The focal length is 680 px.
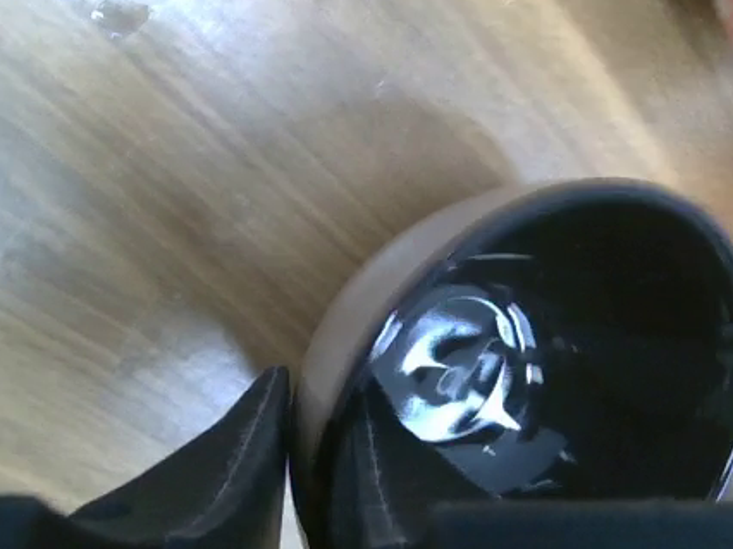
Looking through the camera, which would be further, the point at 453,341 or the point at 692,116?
the point at 692,116

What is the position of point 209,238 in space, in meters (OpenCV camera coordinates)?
(-0.038, -0.009, 0.161)

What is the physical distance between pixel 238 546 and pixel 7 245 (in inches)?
4.11

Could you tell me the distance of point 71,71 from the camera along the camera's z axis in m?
0.142

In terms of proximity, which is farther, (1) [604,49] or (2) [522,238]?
(1) [604,49]

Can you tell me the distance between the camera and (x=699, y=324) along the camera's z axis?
154 millimetres

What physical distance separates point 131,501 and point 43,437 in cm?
9.9

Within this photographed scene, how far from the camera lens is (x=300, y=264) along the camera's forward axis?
17.1 cm

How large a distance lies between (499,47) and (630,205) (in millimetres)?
65

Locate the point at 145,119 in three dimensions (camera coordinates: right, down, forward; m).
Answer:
(-0.049, -0.034, 0.149)

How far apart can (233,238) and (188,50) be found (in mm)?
43

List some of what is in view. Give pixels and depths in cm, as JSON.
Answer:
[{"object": "taupe dark-lined bowl", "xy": [551, 346], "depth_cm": 17.9}]

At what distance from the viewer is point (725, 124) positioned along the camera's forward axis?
20.5 cm

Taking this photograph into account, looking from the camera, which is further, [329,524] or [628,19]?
[628,19]

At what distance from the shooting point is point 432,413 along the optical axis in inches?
6.95

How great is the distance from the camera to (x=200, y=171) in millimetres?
156

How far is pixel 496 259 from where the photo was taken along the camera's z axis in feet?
0.541

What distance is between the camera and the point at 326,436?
0.108 metres
